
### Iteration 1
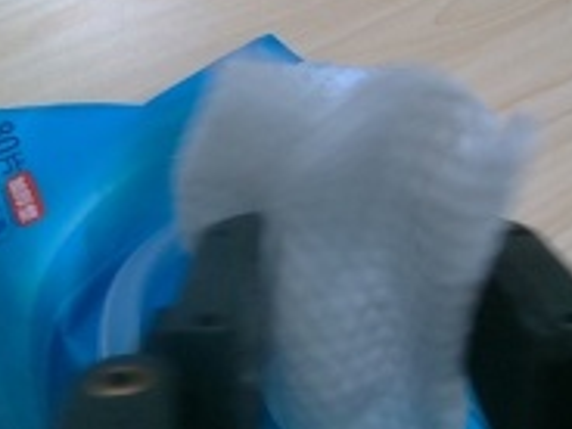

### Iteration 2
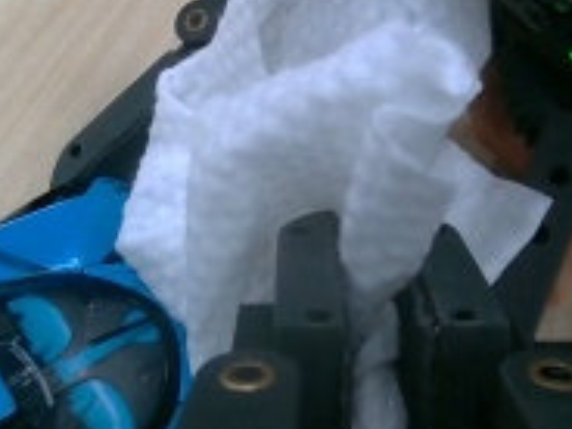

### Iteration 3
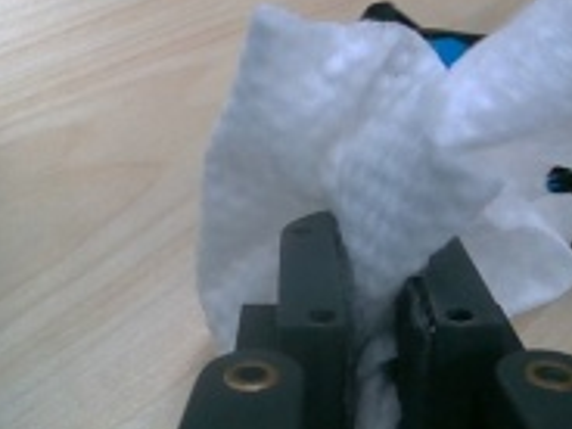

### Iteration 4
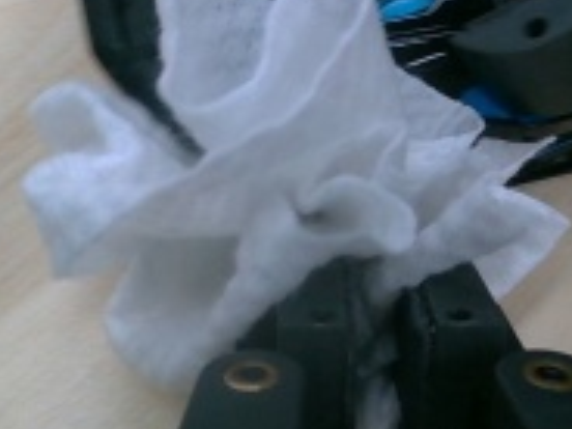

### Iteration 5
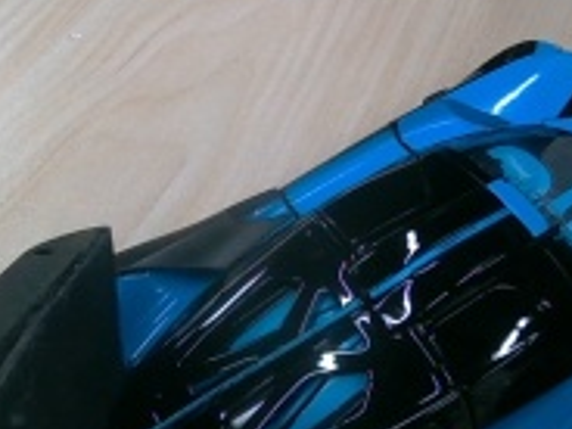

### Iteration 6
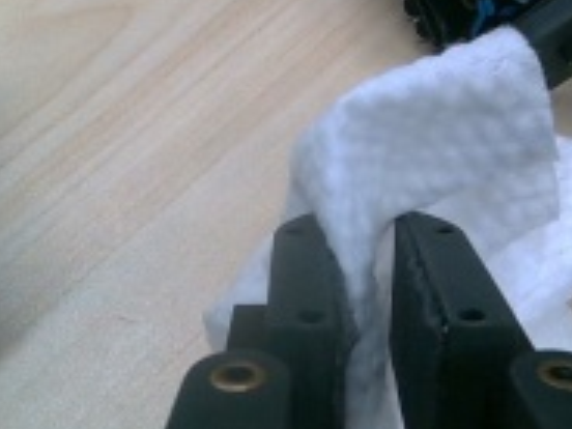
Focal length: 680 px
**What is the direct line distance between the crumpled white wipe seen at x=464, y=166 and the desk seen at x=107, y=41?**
Approximately 10.1 cm.

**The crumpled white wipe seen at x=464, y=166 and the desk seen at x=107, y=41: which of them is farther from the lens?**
The desk.

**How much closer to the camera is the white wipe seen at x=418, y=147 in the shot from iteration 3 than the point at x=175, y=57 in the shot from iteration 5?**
9.6 cm.

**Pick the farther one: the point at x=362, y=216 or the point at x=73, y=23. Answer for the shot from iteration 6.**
The point at x=73, y=23.

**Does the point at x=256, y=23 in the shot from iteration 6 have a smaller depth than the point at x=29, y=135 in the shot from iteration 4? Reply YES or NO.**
NO.

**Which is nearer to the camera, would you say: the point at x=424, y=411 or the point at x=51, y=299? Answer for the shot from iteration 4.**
The point at x=424, y=411.

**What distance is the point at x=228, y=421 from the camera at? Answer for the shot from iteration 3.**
Approximately 5.6 cm.

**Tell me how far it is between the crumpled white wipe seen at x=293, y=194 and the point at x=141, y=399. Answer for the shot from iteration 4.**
Approximately 4.9 cm.

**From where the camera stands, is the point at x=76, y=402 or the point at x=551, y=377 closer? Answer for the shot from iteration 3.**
The point at x=551, y=377.

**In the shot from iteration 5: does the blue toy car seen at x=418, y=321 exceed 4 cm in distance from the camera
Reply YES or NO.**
YES.

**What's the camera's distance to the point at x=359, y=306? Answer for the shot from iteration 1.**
Approximately 8.9 cm.

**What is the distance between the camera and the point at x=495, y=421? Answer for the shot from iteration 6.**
Approximately 7.4 cm.

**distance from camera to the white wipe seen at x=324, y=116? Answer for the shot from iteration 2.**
Approximately 8.4 cm.

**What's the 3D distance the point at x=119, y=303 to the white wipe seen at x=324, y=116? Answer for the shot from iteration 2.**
Approximately 5.8 cm.

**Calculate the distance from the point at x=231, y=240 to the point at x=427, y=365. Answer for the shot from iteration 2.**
Approximately 3.3 cm.

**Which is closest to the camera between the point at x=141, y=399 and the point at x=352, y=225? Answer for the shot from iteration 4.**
The point at x=352, y=225.

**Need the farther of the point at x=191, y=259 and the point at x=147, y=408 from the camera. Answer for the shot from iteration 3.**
The point at x=191, y=259.

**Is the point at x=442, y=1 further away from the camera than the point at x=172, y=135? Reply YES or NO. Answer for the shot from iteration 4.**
YES.

